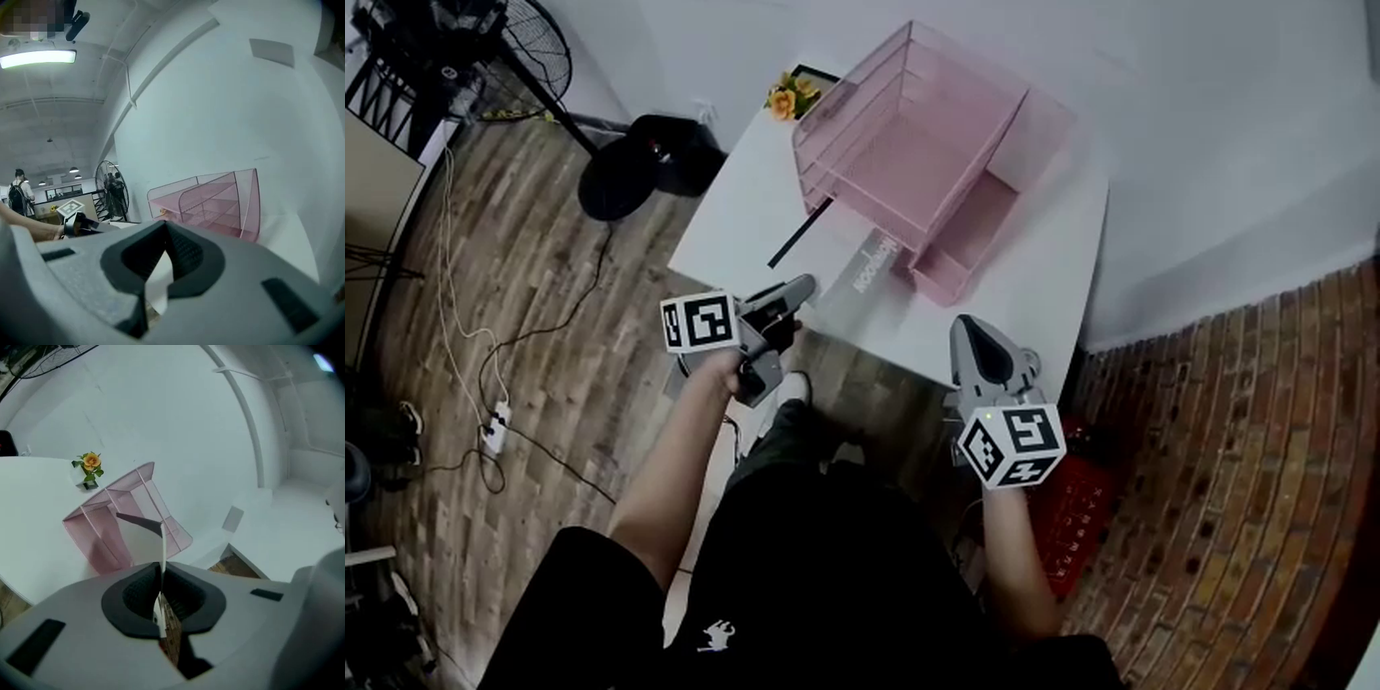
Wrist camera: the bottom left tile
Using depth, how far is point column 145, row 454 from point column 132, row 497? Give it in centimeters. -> Estimated: 26.1 cm.
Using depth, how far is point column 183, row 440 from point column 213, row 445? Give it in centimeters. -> Estimated: 24.7 cm.
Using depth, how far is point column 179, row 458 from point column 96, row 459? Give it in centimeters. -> Estimated: 48.3 cm.
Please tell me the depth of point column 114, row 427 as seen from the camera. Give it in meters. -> Roughly 0.390 m from the viewpoint.
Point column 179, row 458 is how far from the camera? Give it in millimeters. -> It's roughly 587 mm from the lens.
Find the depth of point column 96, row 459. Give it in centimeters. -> Around 26.4 cm.
